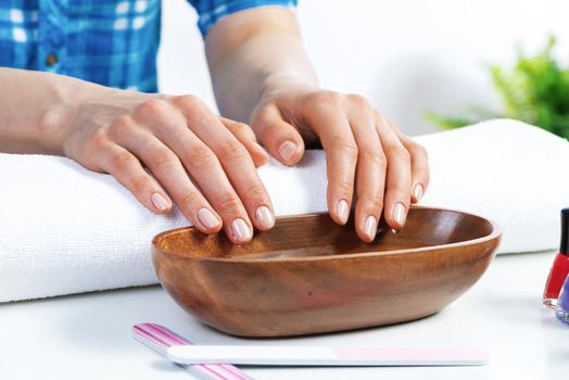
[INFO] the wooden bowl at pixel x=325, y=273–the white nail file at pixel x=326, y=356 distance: 2 inches.
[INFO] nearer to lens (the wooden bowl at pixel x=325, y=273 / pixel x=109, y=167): The wooden bowl at pixel x=325, y=273.
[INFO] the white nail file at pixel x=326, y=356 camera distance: 29 inches.
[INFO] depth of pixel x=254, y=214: 34 inches.
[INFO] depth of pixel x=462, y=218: 34 inches.
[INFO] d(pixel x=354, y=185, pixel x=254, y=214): 4 inches.
